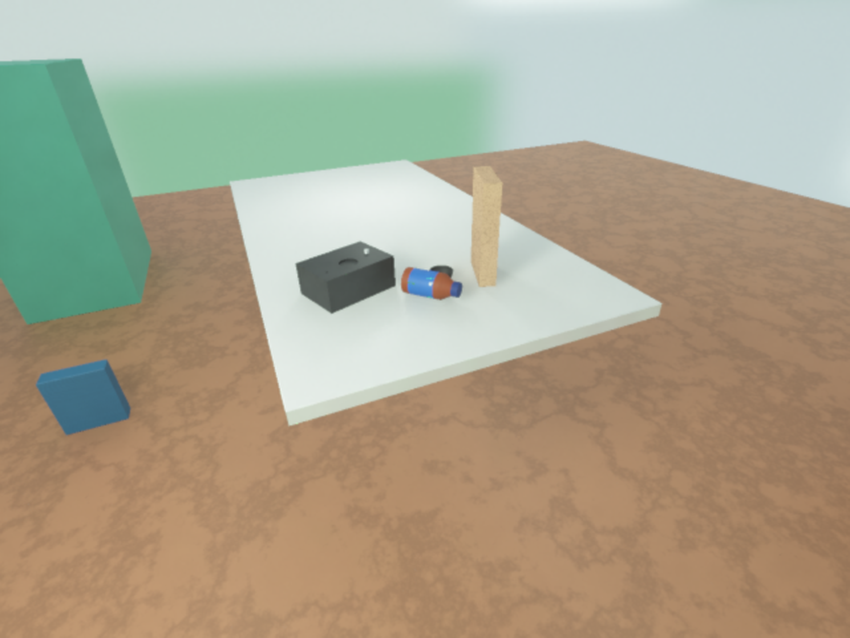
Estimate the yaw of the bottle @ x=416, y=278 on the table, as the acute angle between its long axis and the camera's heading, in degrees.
64 deg

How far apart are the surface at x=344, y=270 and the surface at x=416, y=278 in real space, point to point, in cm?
13.6 cm

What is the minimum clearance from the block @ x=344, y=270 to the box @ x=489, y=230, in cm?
16.9 cm

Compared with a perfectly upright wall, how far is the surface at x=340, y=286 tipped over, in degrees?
0 deg

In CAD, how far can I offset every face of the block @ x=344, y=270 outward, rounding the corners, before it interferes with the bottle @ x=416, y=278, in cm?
3.3 cm

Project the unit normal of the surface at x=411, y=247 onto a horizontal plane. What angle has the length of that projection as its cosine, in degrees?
90 deg

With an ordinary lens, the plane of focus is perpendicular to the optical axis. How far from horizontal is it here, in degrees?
58 deg

